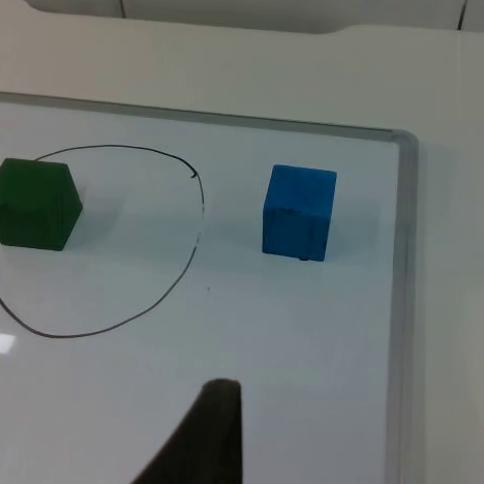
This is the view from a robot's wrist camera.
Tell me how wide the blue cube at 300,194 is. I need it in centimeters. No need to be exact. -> About 5 cm.
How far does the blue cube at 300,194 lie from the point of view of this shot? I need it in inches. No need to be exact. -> Roughly 18 in from the viewpoint.
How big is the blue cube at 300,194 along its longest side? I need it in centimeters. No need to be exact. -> I make the blue cube at 300,194 about 7 cm.
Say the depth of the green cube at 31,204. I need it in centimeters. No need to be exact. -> Its depth is about 46 cm.
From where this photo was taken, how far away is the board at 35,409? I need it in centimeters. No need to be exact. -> The board at 35,409 sits about 41 cm away.
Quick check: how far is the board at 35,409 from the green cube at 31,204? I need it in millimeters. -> I'd say 147 mm.
